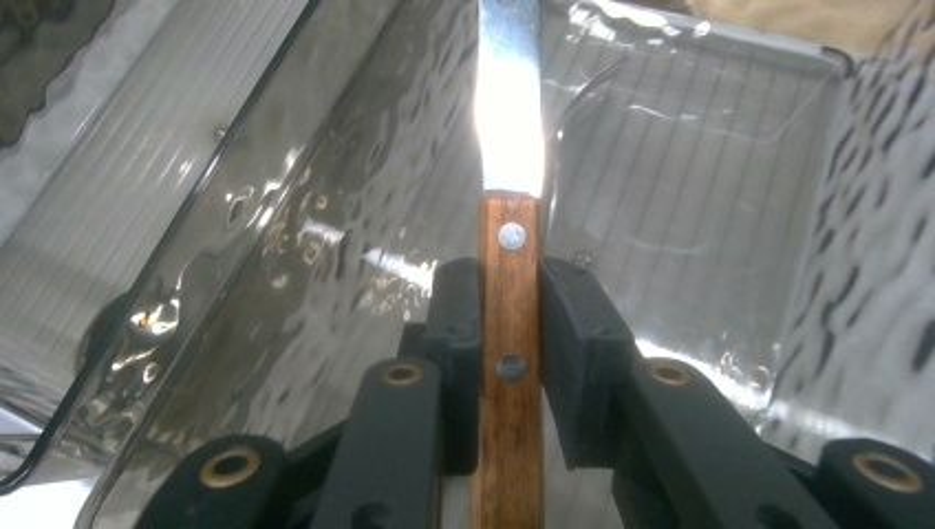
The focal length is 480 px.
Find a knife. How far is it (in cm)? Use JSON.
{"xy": [508, 115], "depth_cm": 9.5}
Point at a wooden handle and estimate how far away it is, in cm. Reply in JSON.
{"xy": [508, 479], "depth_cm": 8.4}
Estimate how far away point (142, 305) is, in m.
0.122
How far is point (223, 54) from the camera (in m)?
0.245
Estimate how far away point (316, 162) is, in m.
0.136
